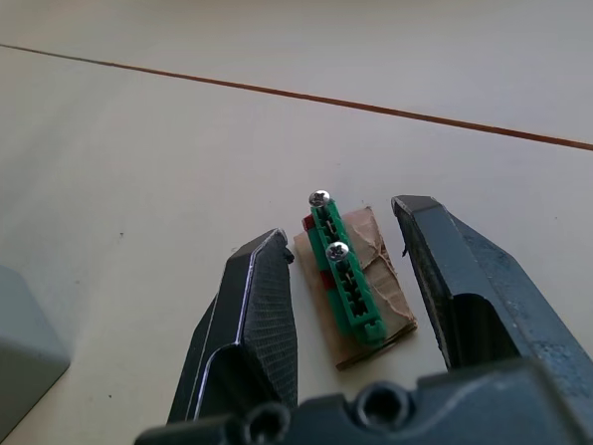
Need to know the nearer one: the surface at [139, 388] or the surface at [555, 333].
That would be the surface at [555, 333].
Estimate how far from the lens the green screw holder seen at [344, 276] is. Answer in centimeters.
Somewhere near 10.0 centimeters.
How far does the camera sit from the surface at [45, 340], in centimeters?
13.3 centimeters, roughly.
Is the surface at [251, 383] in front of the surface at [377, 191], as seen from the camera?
yes
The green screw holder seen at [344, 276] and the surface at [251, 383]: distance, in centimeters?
That's roughly 4.1 centimeters.
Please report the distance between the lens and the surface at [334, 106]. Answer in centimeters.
It's 15.7 centimeters away.
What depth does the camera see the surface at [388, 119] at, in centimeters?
14.7 centimeters or so.
